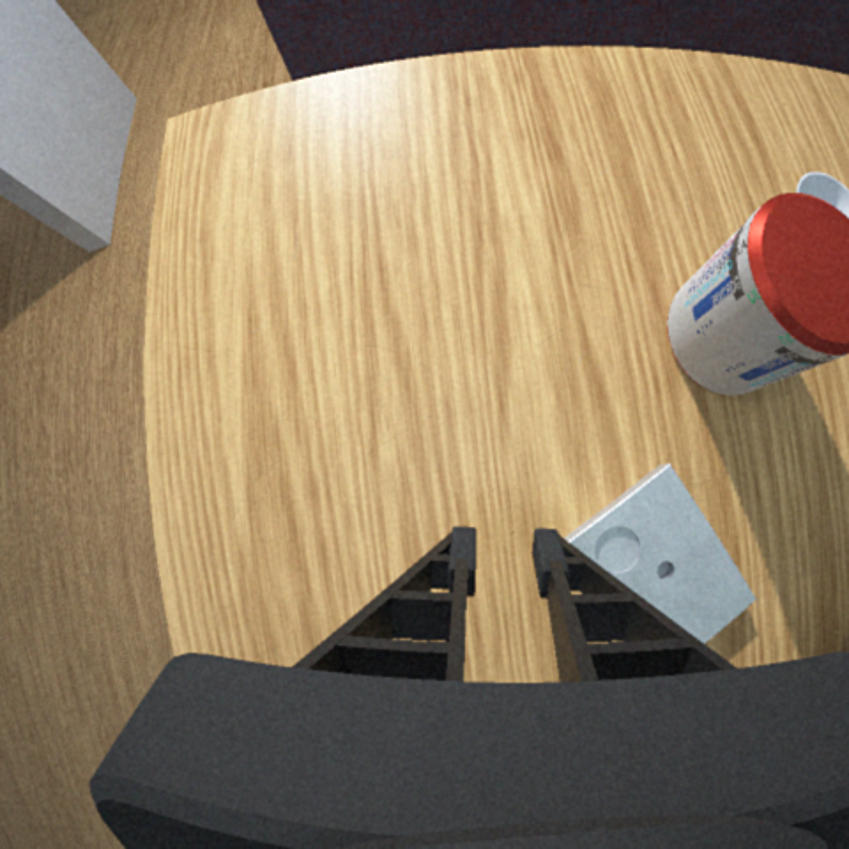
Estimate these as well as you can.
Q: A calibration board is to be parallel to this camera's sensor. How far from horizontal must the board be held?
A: 9°.
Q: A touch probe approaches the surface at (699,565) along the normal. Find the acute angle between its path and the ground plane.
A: 90°.
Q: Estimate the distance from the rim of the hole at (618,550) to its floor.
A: 0.4 centimeters.
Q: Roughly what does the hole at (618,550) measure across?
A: 2.5 centimeters.
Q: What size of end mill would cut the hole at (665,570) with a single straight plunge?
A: 1.0 centimeters.
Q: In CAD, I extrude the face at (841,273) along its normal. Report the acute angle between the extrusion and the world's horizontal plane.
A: 90°.
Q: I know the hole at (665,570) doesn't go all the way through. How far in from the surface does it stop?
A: 1.0 centimeters.
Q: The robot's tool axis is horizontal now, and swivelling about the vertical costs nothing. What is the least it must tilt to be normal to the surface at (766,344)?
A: 0°.
